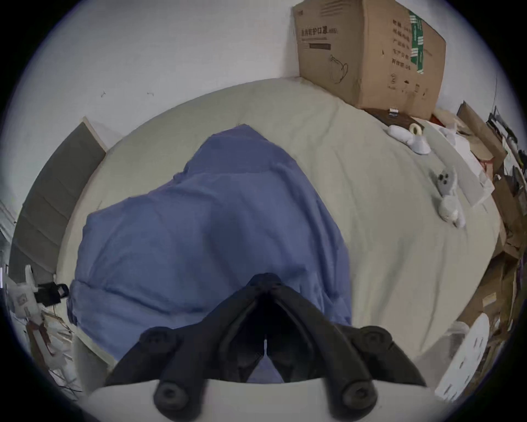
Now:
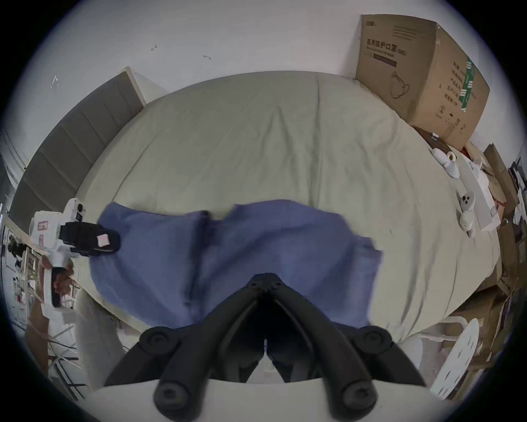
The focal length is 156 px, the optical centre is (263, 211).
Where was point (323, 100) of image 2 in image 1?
[248, 112]
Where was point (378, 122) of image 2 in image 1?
[310, 117]
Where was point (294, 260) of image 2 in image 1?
[176, 313]
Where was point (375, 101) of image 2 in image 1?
[315, 93]
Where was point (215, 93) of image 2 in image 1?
[154, 132]
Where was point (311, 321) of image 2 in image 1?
on the gripper
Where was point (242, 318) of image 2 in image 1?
on the gripper
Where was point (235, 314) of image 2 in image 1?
on the gripper
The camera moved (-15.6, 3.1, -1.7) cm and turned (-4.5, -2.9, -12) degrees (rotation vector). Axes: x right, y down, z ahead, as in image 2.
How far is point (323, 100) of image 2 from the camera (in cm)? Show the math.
In image 1: (248, 112)
Lens distortion: too large to triangulate
Depth by eye ≈ 40.2 cm
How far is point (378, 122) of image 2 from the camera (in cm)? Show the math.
In image 1: (310, 117)
Lens distortion: too large to triangulate
Depth by eye ≈ 33.7 cm
